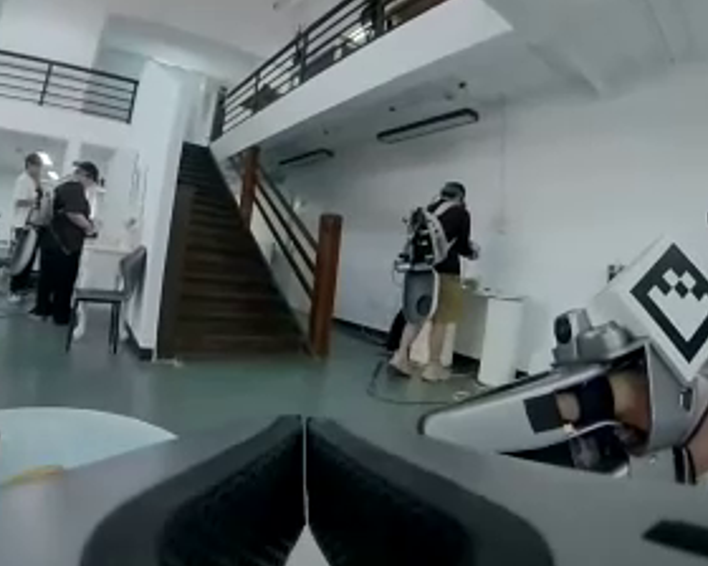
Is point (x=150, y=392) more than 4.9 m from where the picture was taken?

Nope

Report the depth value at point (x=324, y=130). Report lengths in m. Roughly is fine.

4.32

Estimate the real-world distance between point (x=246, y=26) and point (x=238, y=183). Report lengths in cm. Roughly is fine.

272

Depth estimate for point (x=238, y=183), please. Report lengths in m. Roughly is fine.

5.03

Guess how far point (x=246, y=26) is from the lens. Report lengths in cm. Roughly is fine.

512

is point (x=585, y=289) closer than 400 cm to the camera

Yep

